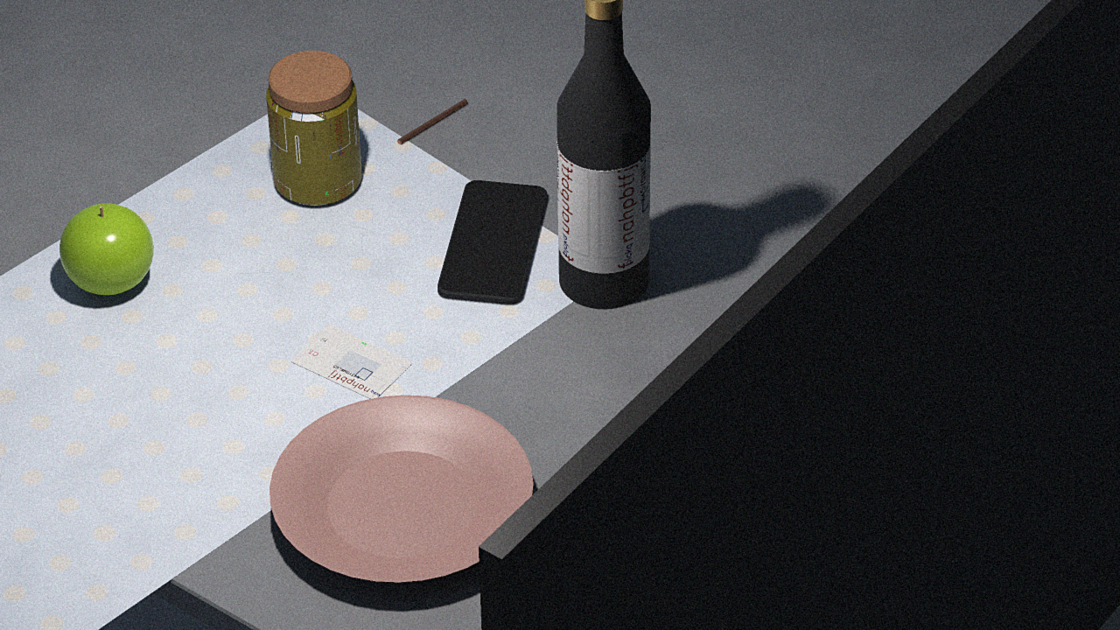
Measured from the camera, the phone seen at (x=493, y=242) is 2.84 m away.
The range from the camera to the plate seen at (x=398, y=487) is 2.63 m.
The camera sees the bottle seen at (x=604, y=170) at a depth of 2.69 m.
The z-distance from the camera to the jar seen at (x=313, y=128) is 2.83 m.
The distance between the lens and the surface at (x=71, y=162) is 2.94 m.
Of the surface at (x=249, y=74) and the surface at (x=507, y=478), the more distant from the viewpoint is the surface at (x=249, y=74).
The surface at (x=335, y=124) sits 2.84 m from the camera.
